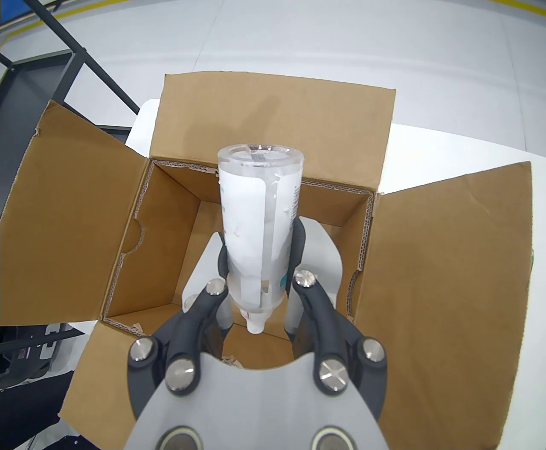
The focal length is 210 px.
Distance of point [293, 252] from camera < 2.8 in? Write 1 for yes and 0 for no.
0
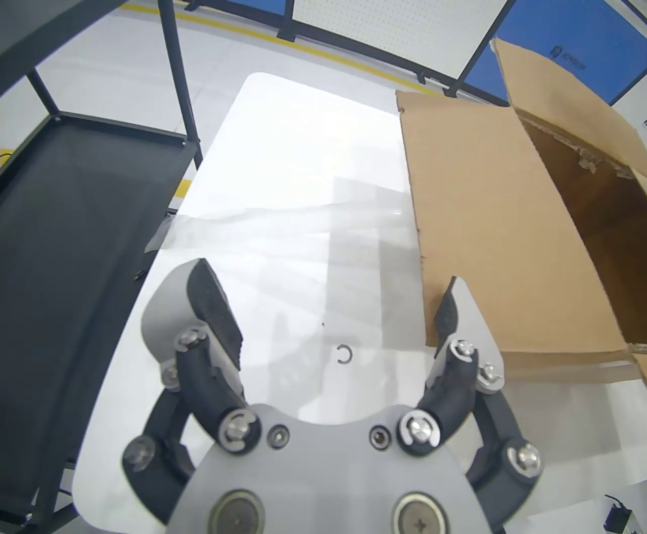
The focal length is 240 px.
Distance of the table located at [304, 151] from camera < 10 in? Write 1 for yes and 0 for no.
0
